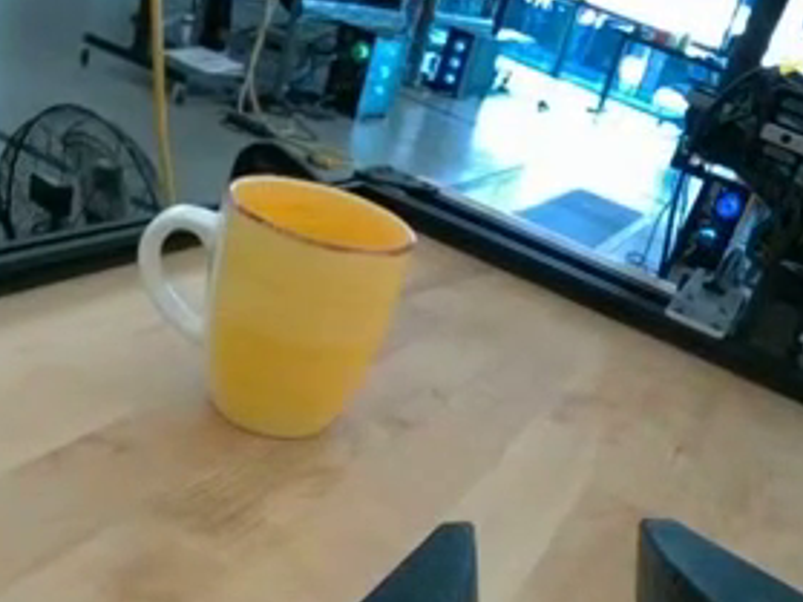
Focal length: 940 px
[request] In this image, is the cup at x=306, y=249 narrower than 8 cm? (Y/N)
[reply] N
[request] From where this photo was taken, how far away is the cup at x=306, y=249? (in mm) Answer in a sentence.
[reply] The camera sees the cup at x=306, y=249 at a depth of 384 mm.
